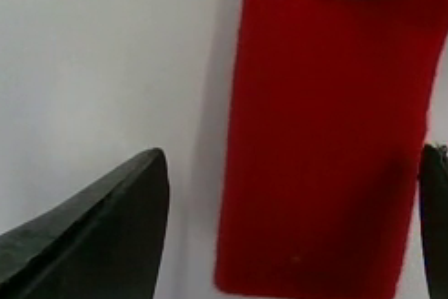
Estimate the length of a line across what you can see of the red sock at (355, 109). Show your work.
Physical span: about 4.5 cm
Edges: (234, 83), (424, 124)
Span in the image = sqrt((424 - 234)^2 + (124 - 83)^2) = 194 px
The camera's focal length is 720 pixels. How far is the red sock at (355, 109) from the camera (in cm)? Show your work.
Depth = focal length * physical span / span in the image = 720 * 4.5 / 194 = 16.7 cm
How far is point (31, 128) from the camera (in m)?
0.167
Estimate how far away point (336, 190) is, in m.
0.162
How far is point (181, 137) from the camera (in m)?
0.179
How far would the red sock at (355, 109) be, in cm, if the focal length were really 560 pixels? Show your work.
Depth = focal length * physical span / span in the image = 560 * 4.5 / 194 = 13.0 cm
